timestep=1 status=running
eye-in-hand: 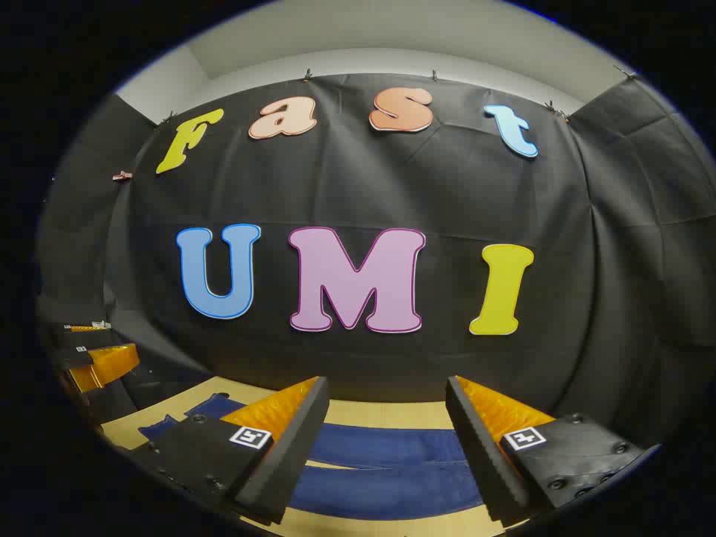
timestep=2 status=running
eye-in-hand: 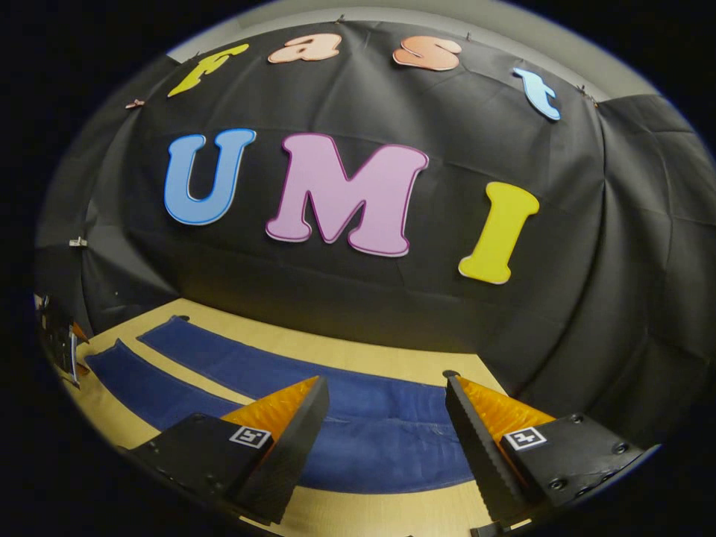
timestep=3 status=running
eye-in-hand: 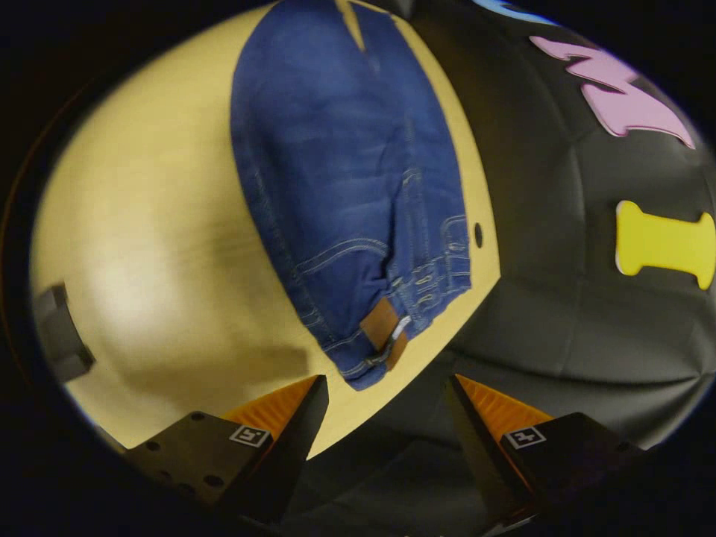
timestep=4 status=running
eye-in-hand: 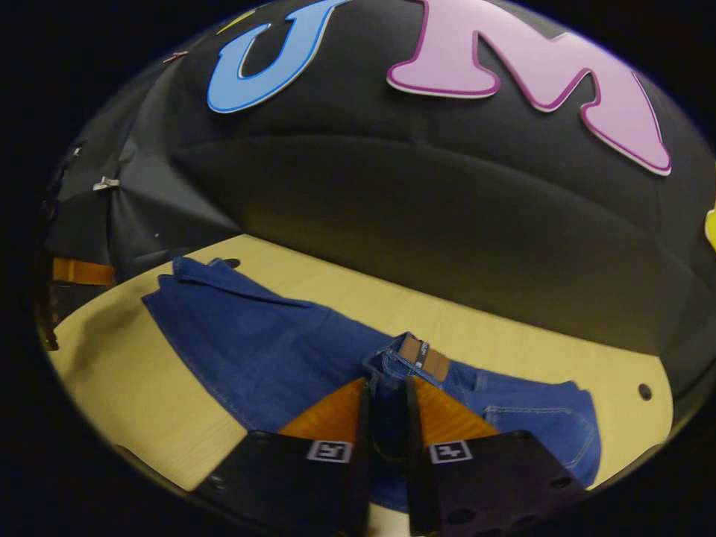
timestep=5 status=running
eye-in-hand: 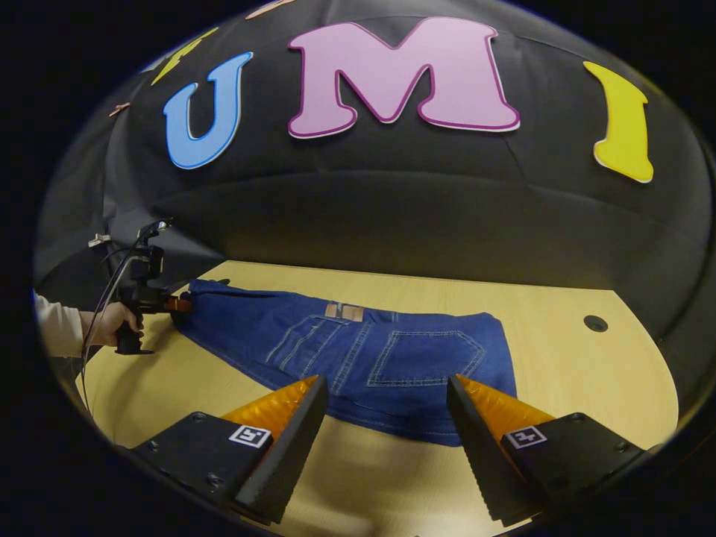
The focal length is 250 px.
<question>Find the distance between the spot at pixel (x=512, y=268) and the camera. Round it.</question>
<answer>Depth: 40 cm.</answer>
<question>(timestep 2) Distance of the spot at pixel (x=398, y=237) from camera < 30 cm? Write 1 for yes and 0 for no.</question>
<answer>0</answer>
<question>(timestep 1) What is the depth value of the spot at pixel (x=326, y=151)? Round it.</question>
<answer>I'd estimate 60 cm.</answer>
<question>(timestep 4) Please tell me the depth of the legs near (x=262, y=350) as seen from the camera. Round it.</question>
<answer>Depth: 24 cm.</answer>
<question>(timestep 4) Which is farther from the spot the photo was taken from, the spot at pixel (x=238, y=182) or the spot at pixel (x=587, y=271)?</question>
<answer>That's the spot at pixel (x=238, y=182).</answer>
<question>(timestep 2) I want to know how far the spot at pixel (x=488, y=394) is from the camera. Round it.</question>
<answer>It's roughly 9 cm from the lens.</answer>
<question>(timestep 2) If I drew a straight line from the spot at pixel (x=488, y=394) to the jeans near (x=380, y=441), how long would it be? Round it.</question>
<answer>~33 cm</answer>
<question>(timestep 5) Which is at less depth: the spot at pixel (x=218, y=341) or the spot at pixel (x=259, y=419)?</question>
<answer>The spot at pixel (x=259, y=419) is closest.</answer>
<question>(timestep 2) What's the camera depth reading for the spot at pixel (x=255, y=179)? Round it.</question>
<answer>Depth: 50 cm.</answer>
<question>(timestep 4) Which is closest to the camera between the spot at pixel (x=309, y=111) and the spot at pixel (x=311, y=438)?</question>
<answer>That's the spot at pixel (x=311, y=438).</answer>
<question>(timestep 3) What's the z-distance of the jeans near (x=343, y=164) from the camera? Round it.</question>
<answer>Approximately 17 cm.</answer>
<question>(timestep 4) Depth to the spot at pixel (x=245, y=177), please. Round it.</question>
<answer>The depth is 41 cm.</answer>
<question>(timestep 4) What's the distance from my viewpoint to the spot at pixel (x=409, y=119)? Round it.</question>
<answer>Estimated at 22 cm.</answer>
